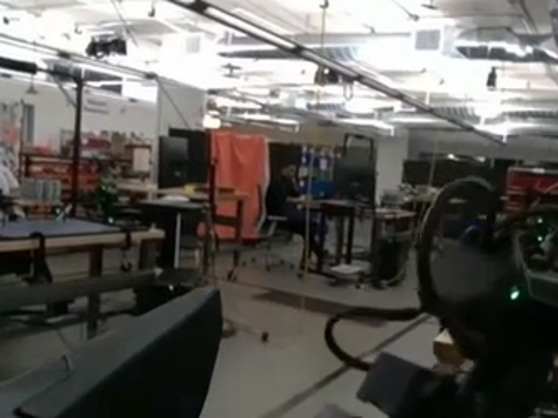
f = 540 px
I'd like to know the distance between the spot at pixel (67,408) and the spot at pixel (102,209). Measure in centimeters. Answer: 418.8
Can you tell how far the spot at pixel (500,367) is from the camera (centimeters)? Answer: 32.7
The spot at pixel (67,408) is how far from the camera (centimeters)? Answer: 6.6
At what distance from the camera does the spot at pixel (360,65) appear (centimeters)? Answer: 550.9
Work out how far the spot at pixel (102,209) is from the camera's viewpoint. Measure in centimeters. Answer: 407.8
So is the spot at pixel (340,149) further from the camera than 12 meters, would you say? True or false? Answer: False.
